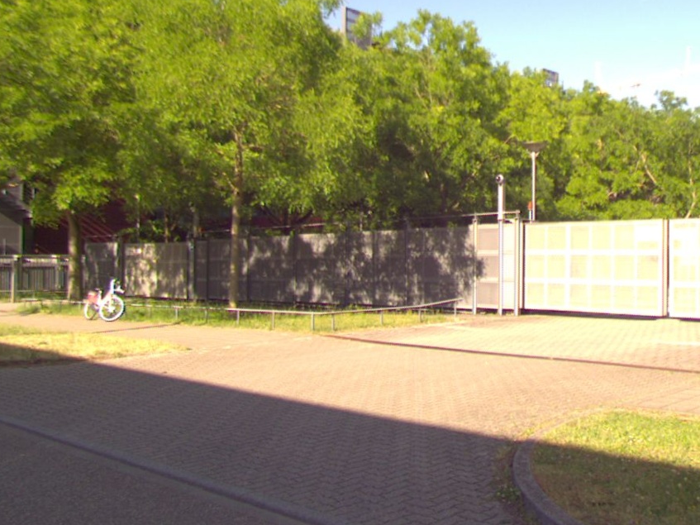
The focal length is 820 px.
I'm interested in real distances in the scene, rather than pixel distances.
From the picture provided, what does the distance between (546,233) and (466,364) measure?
8.95 m

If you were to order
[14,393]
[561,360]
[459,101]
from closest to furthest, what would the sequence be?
[14,393]
[561,360]
[459,101]

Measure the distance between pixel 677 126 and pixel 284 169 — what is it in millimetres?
25420

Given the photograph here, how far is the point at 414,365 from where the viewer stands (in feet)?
36.6

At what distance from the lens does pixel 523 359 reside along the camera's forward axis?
37.3 ft

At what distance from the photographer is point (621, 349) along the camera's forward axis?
39.3 feet

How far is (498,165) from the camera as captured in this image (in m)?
22.2

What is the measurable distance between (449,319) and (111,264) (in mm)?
21405

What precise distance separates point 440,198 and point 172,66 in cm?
844

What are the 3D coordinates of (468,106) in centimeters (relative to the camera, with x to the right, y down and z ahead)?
(325, -415, 2221)

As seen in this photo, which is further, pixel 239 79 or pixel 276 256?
pixel 276 256

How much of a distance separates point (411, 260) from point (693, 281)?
814 centimetres

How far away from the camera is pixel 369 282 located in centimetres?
2374

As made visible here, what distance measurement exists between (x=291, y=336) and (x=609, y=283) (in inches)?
289

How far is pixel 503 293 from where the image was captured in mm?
19931

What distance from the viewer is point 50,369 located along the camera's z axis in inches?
469

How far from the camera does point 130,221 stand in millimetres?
40217

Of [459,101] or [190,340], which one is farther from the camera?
[459,101]

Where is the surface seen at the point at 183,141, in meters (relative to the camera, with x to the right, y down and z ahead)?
(-3.59, -2.60, 19.03)

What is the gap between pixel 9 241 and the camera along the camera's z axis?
4353 cm

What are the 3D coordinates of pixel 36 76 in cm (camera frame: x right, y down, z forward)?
(-569, -335, 1626)

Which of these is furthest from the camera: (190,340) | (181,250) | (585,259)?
(181,250)

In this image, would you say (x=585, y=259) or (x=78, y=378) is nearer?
(x=78, y=378)
